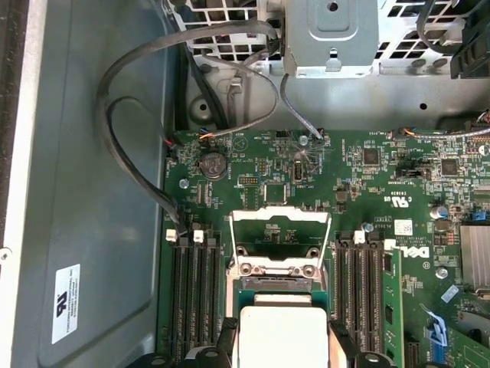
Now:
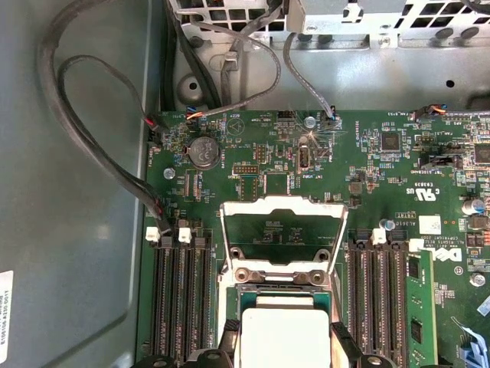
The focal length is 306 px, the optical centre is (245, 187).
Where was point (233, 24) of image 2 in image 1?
[237, 55]
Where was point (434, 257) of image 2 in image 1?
[406, 255]
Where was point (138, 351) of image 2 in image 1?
[158, 333]
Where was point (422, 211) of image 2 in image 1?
[397, 216]
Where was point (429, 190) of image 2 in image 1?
[403, 198]
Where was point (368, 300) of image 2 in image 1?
[351, 290]
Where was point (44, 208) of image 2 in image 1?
[97, 217]
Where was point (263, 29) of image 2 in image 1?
[264, 59]
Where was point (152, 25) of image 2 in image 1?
[168, 55]
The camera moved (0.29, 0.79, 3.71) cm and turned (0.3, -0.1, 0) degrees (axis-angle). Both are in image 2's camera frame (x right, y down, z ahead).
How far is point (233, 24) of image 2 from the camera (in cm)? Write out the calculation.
Match in image 1: (237, 55)
Lens distortion: small
Without the rotation = (237, 55) rotated by (-0.3, 0.1, 0) degrees = (238, 57)
Parallax in y = 57 - 24 = 33 px
Pixels from centre = 57 - 187 = -130 px
Depth = (focal length * move down - pixels from centre * move ahead) / parallax = (306 * 0.79 - (-130) * 3.71) / 33 = (241.74 - (-482.3)) / 33 = 724.04 / 33 = 21.9 cm
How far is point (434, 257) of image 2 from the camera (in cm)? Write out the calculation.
Match in image 1: (406, 255)
Lens distortion: small
Without the rotation = (406, 255) rotated by (-0.3, 0.1, 0) degrees = (407, 257)
Parallax in x = 407 - 434 = -27 px
Pixels from centre = 407 - 245 = 162 px
Depth = (focal length * move right - pixels from centre * move ahead) / parallax = (306 * 0.29 - 162 * 3.71) / (-27) = (88.74 - 601.02) / (-27) = -512.28 / (-27) = 19.0 cm
